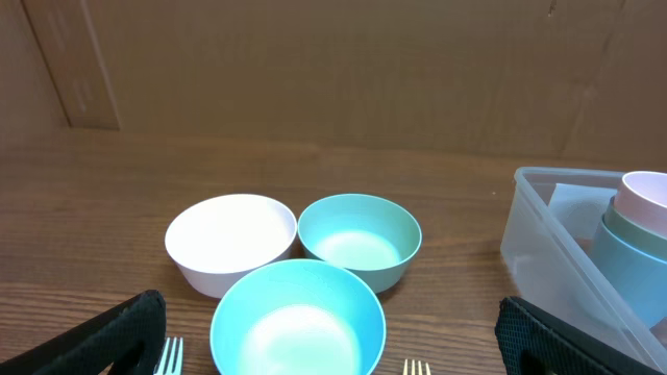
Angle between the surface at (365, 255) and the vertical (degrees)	88
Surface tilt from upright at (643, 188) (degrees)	88
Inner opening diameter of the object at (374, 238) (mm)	109
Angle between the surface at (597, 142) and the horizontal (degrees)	90
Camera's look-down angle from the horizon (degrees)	30
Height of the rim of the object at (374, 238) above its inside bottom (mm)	45
